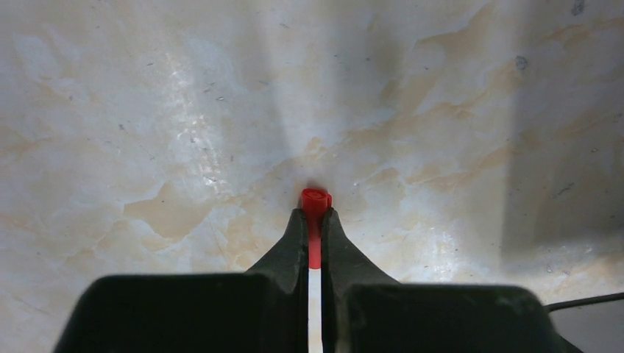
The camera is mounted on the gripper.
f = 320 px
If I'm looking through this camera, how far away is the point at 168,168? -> The point at 168,168 lies at roughly 14.4 cm from the camera.
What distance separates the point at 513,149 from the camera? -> In this image, the depth of the point at 513,149 is roughly 14.0 cm.
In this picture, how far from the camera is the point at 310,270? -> The point at 310,270 sits 17.2 cm from the camera.
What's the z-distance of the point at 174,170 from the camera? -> In this image, the depth of the point at 174,170 is roughly 14.5 cm.
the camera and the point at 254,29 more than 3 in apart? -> Yes.
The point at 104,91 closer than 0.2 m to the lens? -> Yes.
